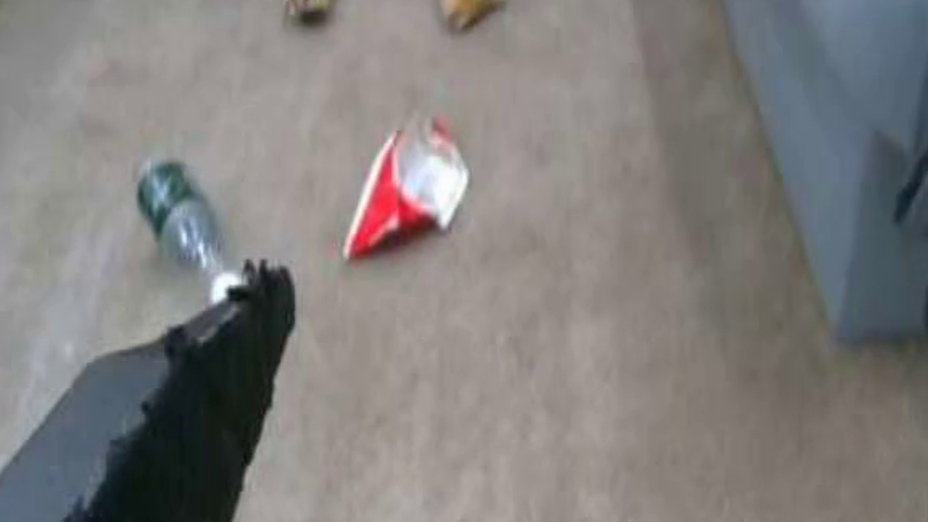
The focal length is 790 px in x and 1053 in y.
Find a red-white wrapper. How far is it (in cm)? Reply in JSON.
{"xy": [419, 174], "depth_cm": 80.7}
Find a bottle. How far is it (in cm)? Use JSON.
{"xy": [171, 203], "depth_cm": 76.7}
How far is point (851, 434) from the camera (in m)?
0.620
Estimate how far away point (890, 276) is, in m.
0.618
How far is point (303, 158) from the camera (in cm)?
89.6
